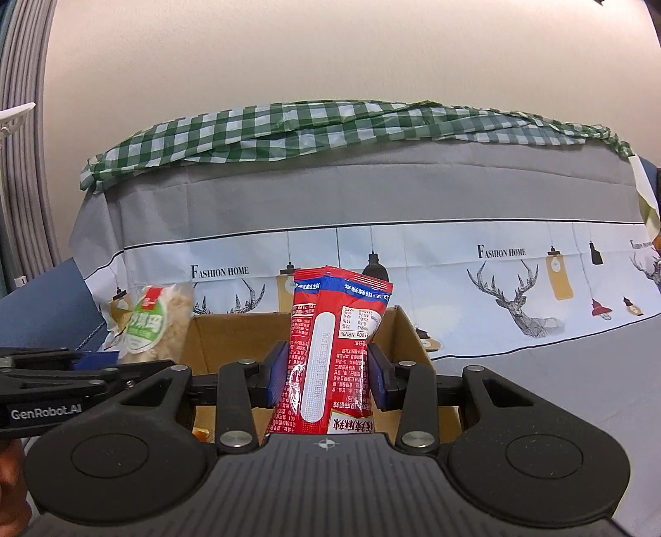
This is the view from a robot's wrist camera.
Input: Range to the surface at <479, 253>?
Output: Around 24 inches.
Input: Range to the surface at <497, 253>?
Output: Around 24 inches.
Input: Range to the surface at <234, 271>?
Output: Around 25 inches.
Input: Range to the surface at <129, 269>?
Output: Around 23 inches.
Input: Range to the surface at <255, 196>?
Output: Around 24 inches.
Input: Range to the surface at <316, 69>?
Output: Around 26 inches.
